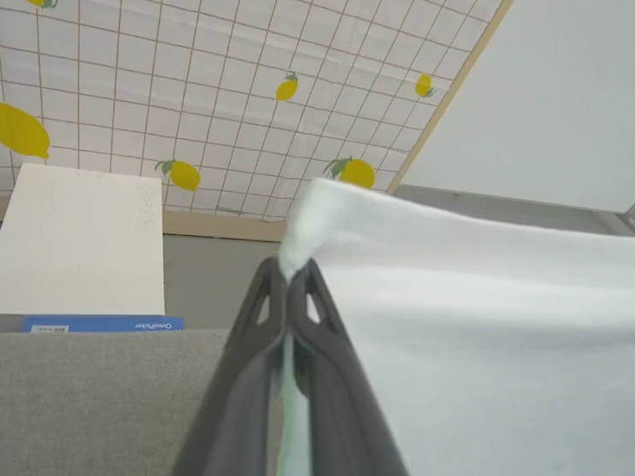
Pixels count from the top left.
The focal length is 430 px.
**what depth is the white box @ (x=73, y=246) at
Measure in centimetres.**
57.3 centimetres

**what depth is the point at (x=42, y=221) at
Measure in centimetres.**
58.3 centimetres

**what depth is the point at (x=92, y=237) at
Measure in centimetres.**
59.7 centimetres

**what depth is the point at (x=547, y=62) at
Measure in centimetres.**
102.1 centimetres

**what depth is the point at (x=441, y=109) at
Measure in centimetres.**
80.2 centimetres

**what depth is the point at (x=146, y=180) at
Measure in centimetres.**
72.2 centimetres

